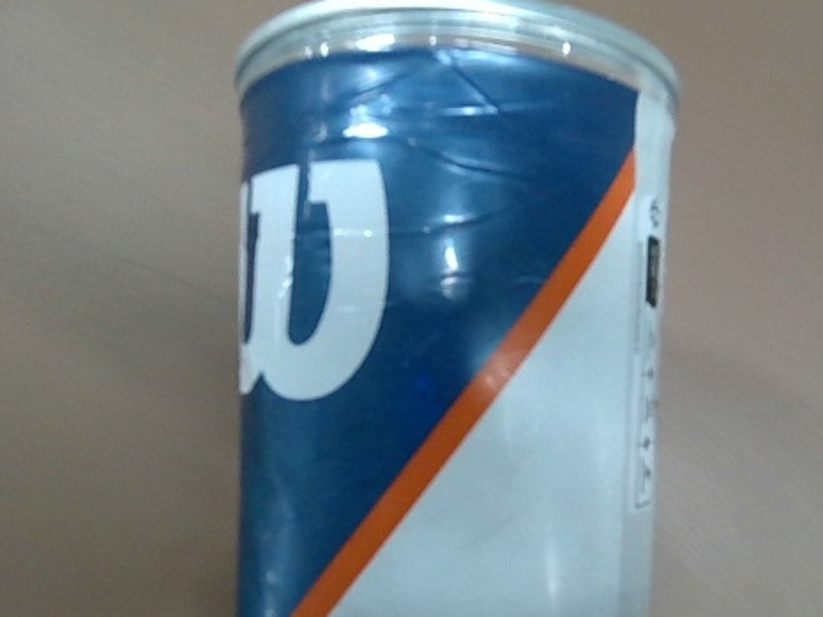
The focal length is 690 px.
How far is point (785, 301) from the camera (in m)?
0.227
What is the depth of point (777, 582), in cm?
21.9
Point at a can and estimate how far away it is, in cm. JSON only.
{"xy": [456, 163], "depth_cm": 8.6}
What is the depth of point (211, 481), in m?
0.219
